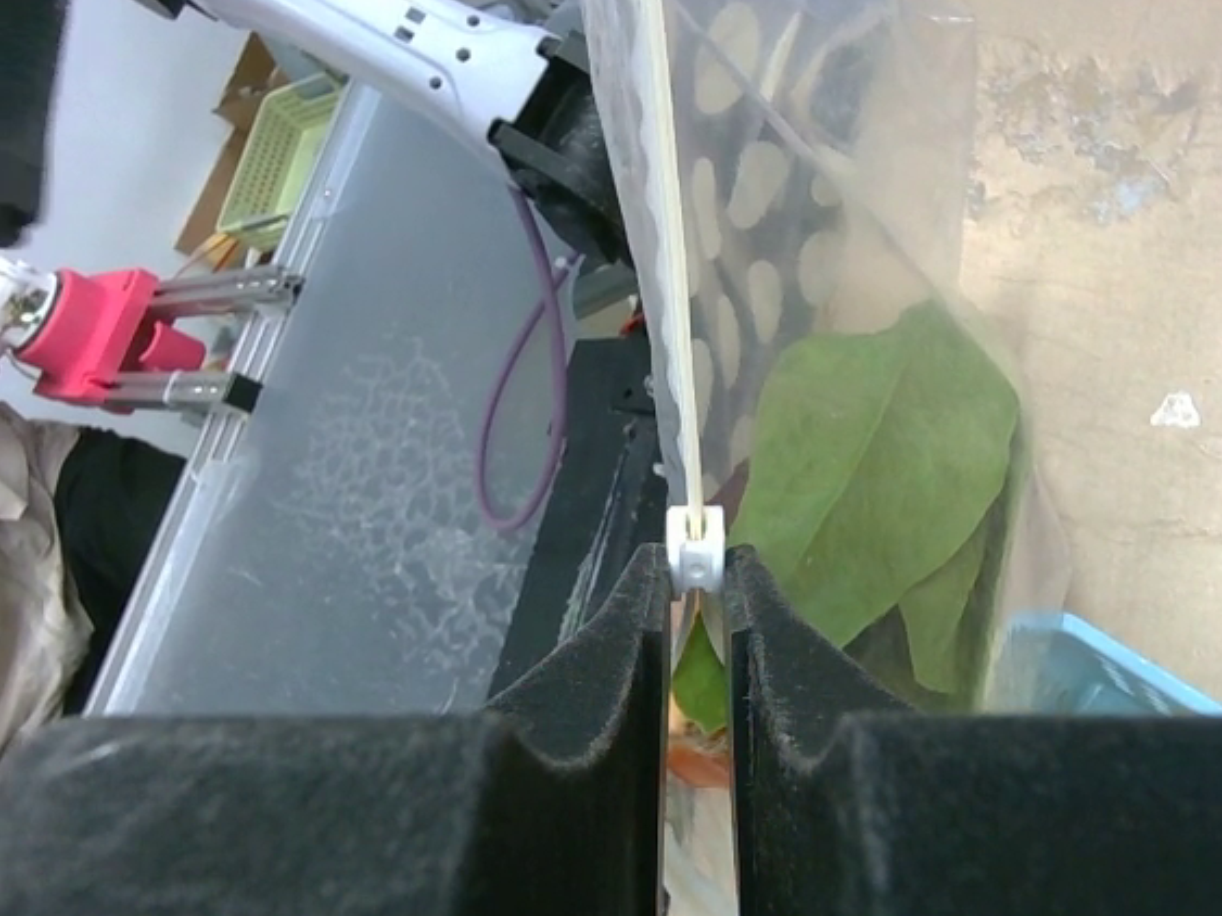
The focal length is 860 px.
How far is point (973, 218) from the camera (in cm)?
42.5
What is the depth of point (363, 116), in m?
0.844
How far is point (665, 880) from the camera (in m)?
0.392
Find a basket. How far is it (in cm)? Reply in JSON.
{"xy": [291, 120], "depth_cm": 151.0}
